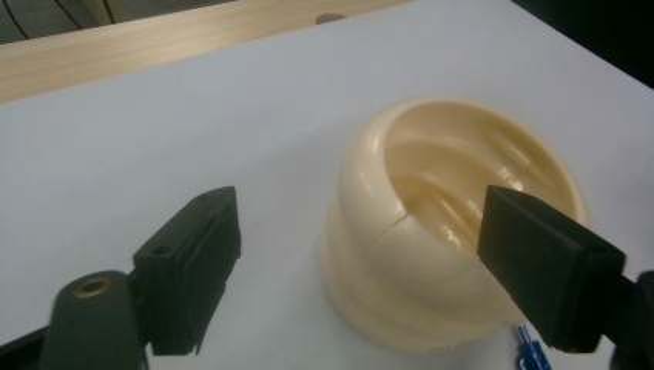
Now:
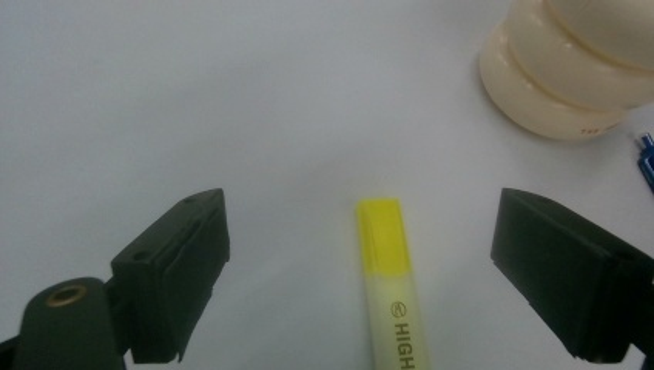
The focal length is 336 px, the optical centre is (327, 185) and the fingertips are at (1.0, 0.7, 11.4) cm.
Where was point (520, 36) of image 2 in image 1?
[334, 249]
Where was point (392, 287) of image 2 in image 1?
out of view
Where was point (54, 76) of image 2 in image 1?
out of view
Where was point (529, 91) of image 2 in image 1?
[355, 306]
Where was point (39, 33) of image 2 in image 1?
out of view
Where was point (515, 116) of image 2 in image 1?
[352, 327]
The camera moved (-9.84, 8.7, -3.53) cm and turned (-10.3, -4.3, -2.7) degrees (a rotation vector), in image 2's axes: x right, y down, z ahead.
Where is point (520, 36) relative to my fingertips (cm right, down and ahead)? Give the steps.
Match in image 1: (334, 249)
Lens distortion: small
With the camera's turn undone = (334, 249) rotated by (10.3, 4.3, 2.7) degrees = (357, 189)
Disparity in x = 357 - 520 = -163 px
Pixels from centre = 357 - 327 = 30 px
Depth = (focal length · move right - pixels from centre · move ahead) / disparity = (336 · (-9.84) - 30 · (-3.53)) / (-163) = (-3306.24 - (-105.9)) / (-163) = -3200.34 / (-163) = 19.6 cm
Right of the camera ≈ 11.4 cm
Down from the camera ≈ -8.8 cm
From the fingertips = (right, down, depth) - fingertips = (11.4, -8.8, 19.6) - (1.0, 0.7, 11.4) = (10.4, -9.5, 8.2) cm
Between the fingers? no
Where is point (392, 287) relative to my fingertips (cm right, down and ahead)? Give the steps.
Match in image 1: out of view, so can't triangulate
Depth by eye ≈ 16.2 cm
Right of the camera = (x - centre x) · depth / focal length = (392 - 327) · 16.2 / 336 = 3.1 cm
Down from the camera = (y - centre y) · depth / focal length = (287 - 185) · 16.2 / 336 = 4.9 cm
From the fingertips = (right, down, depth) - fingertips = (3.1, 4.9, 16.2) - (1.0, 0.7, 11.4) = (2.1, 4.2, 4.8) cm
Between the fingers? no
